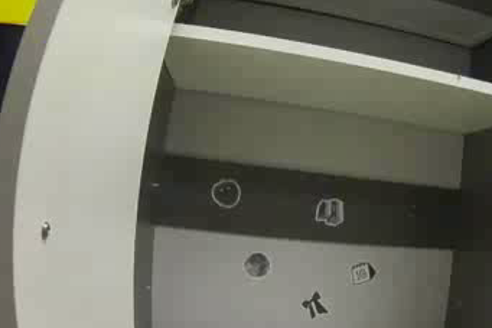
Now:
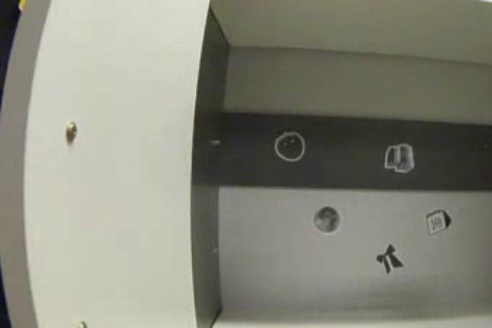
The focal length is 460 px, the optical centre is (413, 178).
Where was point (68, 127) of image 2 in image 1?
[44, 230]
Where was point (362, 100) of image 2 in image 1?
[299, 152]
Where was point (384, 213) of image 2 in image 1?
[312, 262]
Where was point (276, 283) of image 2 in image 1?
[205, 323]
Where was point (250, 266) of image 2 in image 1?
[181, 305]
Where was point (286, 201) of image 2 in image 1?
[219, 245]
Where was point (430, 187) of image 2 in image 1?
[357, 240]
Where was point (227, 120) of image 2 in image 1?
[167, 163]
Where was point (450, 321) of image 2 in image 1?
out of view
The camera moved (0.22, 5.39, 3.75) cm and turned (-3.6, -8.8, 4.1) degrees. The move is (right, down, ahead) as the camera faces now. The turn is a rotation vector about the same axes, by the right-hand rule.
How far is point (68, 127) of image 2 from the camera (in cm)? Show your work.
Same point in image 1: (44, 230)
Lens distortion: too large to triangulate
Depth by eye ≈ 16.0 cm
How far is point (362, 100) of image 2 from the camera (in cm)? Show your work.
Same point in image 1: (299, 152)
Lens distortion: too large to triangulate
Depth by eye ≈ 70.4 cm
